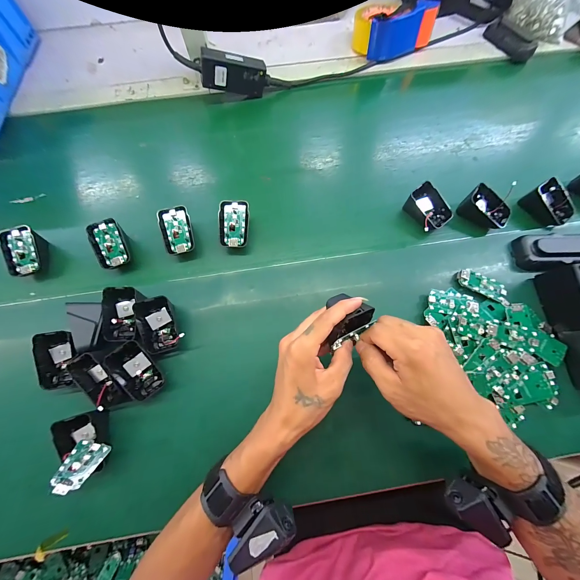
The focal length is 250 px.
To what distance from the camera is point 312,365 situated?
0.790ft

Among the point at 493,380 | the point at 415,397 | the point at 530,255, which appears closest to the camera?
the point at 415,397

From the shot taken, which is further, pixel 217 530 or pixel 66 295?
pixel 66 295

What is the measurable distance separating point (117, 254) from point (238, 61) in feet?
1.315

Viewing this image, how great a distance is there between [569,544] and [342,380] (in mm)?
226

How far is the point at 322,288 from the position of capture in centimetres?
36.6

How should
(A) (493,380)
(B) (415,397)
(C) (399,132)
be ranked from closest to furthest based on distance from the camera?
(B) (415,397) < (A) (493,380) < (C) (399,132)

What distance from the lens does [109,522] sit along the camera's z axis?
27.8 cm

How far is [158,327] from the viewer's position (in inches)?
13.13

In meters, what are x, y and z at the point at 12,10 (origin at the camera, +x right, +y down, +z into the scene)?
(-0.588, -0.594, 0.539)

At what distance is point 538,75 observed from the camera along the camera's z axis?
1.841 ft

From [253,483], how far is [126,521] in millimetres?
164

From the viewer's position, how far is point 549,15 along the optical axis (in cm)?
52.2

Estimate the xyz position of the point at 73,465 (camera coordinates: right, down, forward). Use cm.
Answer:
(-23.2, 18.7, 27.2)

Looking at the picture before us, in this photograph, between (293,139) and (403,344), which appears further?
(293,139)

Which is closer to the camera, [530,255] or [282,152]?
[530,255]

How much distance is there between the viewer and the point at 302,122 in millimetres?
591

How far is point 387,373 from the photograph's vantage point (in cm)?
24.3

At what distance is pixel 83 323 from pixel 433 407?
392 mm

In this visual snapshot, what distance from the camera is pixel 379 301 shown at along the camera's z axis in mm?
360

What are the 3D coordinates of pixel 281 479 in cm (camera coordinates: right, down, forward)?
(-1.0, 21.9, 29.3)

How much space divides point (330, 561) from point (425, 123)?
0.737 meters

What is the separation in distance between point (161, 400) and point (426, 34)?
80.9 cm
